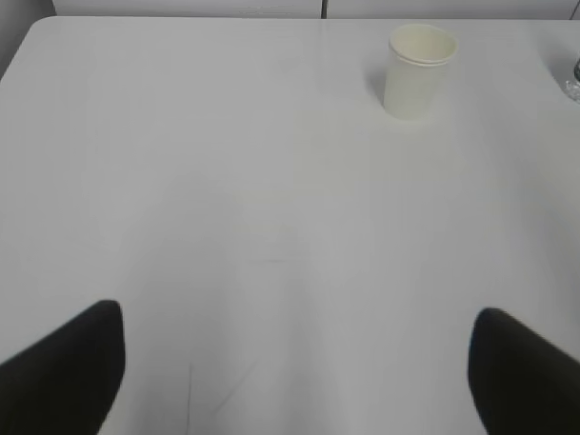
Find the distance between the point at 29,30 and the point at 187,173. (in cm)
35

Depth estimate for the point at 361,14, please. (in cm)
68

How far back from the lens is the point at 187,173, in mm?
466

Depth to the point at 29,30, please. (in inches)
24

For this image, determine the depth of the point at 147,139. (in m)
0.50

